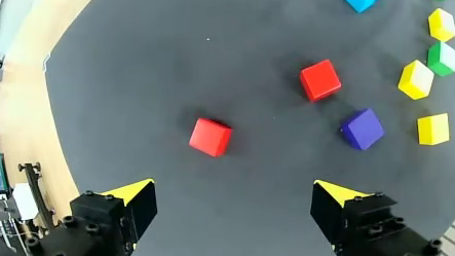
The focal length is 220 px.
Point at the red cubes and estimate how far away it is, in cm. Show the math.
Position in the image: (319, 79)
Edges: (312, 65), (327, 97)
Size in pixels = sqrt((327 - 312)^2 + (97 - 65)^2) = 35 px
True size: about 3.3 cm
Distance from the camera = focal length * true size / size in pixels = 220 * 3.3 / 35 = 20.7 cm
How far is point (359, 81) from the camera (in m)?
0.209
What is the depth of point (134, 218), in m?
0.078
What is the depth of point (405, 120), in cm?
18.9
